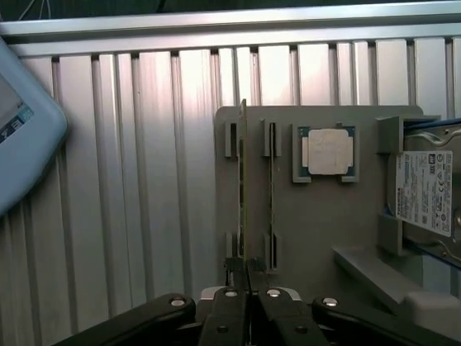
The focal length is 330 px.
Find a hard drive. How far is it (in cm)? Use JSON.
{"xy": [425, 191], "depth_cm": 25.6}
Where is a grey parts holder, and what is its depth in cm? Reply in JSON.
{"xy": [310, 221], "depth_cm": 32.4}
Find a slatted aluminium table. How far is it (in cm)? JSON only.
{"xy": [154, 170], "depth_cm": 32.9}
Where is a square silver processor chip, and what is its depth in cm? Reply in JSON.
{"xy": [326, 150], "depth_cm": 30.8}
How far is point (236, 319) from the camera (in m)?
0.089
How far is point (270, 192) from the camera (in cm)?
31.9
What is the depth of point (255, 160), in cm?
32.2
